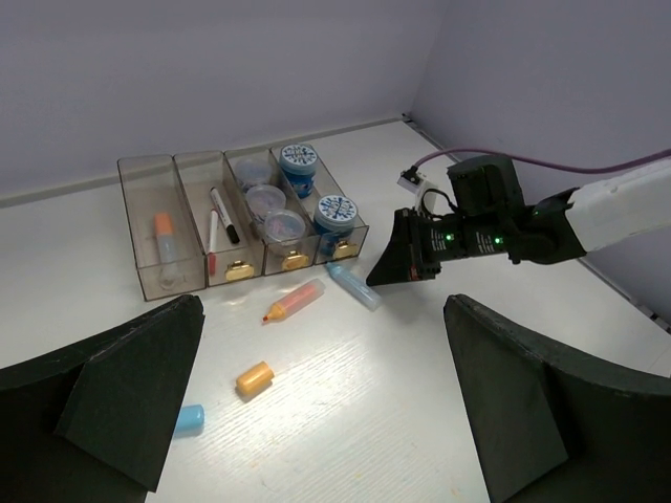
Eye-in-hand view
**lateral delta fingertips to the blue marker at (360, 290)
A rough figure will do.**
0.04 m to the right.

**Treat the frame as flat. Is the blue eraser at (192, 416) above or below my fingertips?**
Below.

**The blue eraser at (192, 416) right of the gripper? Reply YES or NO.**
NO.

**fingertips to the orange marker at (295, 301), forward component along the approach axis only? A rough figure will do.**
Roughly 0.22 m.

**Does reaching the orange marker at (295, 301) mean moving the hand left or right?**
Left.

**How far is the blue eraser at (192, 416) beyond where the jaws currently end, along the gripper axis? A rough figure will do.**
Roughly 0.06 m.

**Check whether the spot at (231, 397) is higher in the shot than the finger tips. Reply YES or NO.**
NO.

